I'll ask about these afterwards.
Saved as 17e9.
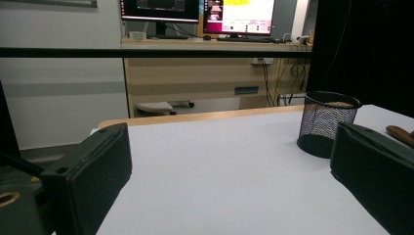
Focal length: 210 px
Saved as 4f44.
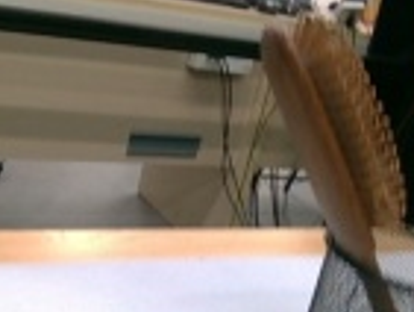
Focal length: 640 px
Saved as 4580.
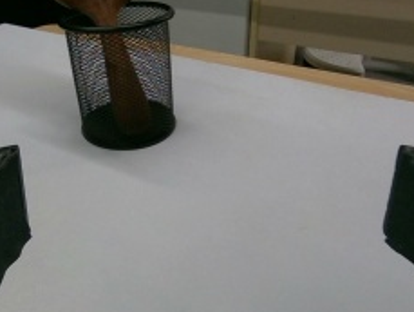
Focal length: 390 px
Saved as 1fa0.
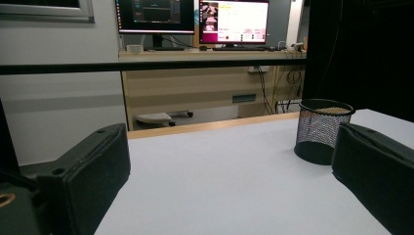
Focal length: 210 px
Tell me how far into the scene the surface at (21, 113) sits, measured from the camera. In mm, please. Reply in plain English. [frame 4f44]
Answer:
Roughly 1506 millimetres.
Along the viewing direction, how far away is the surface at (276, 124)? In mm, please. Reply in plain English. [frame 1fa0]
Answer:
It's about 554 millimetres away.
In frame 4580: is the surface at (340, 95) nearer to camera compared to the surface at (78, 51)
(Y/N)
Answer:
N
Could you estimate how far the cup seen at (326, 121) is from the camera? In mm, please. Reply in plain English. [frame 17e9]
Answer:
That's 350 millimetres.
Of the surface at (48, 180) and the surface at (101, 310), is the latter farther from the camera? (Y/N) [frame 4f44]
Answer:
N
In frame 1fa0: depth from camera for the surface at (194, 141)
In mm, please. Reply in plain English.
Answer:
The surface at (194, 141) sits about 459 millimetres away.
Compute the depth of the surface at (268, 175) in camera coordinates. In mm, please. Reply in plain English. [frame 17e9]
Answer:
The depth is 320 millimetres.
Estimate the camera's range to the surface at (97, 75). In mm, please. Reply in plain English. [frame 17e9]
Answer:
Approximately 1313 millimetres.
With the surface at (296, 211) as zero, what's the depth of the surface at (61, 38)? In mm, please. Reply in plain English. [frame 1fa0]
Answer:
It's 919 millimetres deeper.
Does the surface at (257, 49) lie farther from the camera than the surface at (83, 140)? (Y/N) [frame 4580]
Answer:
Y
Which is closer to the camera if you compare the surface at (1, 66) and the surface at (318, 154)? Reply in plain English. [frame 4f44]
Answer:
The surface at (318, 154), it seems.
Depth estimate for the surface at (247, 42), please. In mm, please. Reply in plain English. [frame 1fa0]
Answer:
Looks like 1903 millimetres.
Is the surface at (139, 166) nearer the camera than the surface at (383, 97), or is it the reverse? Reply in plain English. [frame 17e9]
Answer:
The surface at (139, 166) is nearer the lens.
